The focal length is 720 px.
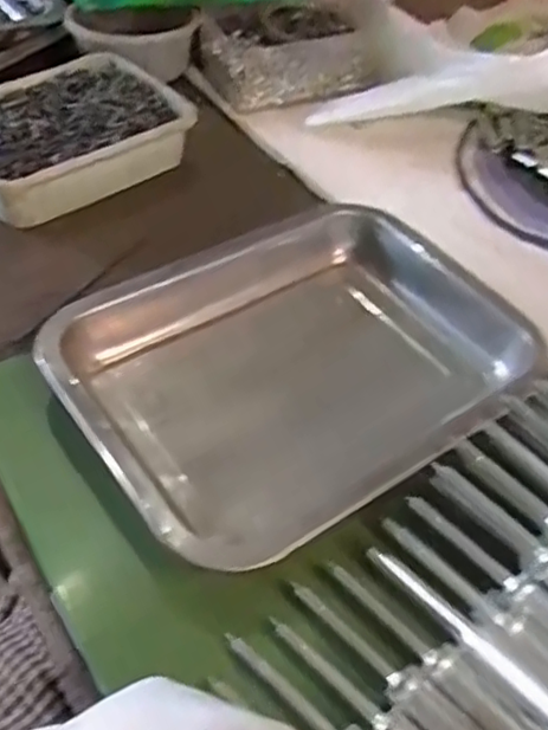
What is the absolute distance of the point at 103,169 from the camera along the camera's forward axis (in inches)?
20.28

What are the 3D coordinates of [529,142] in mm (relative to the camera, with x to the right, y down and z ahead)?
(214, -187, 627)

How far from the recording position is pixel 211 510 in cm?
39.0

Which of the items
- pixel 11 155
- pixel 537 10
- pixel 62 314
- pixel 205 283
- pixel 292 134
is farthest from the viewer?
pixel 537 10

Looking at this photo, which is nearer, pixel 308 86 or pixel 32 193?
pixel 32 193

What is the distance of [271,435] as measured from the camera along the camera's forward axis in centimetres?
42.6

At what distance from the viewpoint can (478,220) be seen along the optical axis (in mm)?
558

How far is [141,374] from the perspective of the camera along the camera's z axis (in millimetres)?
424

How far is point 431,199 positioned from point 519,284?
0.102 metres

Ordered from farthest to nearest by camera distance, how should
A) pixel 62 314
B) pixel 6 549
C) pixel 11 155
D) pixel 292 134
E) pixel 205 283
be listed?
pixel 292 134, pixel 11 155, pixel 205 283, pixel 62 314, pixel 6 549

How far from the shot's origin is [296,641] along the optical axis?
1.060 ft

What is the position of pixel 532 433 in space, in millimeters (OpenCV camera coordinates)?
(135, 36, 390)

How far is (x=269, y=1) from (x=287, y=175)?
184 millimetres

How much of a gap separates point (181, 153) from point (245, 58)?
0.362 feet

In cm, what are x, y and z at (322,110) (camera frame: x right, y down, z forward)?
(4.0, -21.6, 62.0)

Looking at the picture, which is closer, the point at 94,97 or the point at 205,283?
the point at 205,283

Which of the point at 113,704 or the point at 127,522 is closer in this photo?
the point at 113,704

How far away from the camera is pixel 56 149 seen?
509 mm

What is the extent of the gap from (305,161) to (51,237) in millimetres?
211

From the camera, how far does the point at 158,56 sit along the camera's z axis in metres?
0.601

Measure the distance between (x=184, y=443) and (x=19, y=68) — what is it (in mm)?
372

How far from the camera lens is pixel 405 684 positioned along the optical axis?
311mm

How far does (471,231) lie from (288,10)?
0.277m
